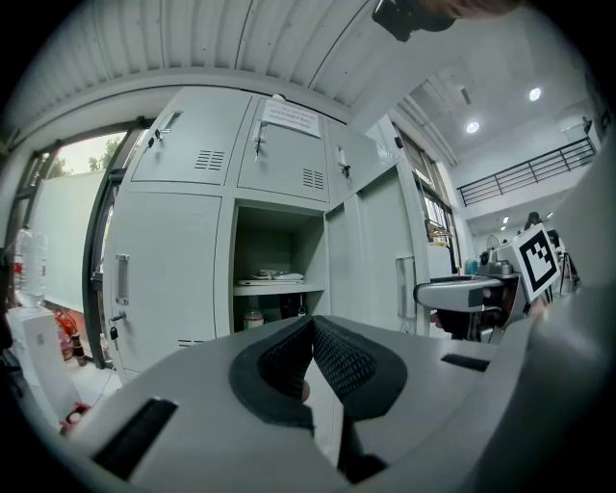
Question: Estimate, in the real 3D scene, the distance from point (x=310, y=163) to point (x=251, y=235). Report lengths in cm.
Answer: Somewhere around 41.5 cm.

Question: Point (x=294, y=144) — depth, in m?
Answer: It's roughly 0.403 m from the lens.

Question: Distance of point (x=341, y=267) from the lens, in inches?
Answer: Depth: 14.2 in.

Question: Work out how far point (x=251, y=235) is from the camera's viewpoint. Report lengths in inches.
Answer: I'd say 25.6 in.

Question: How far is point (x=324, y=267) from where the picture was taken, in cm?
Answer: It's roughly 39.8 cm from the lens.

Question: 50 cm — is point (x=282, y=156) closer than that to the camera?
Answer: yes

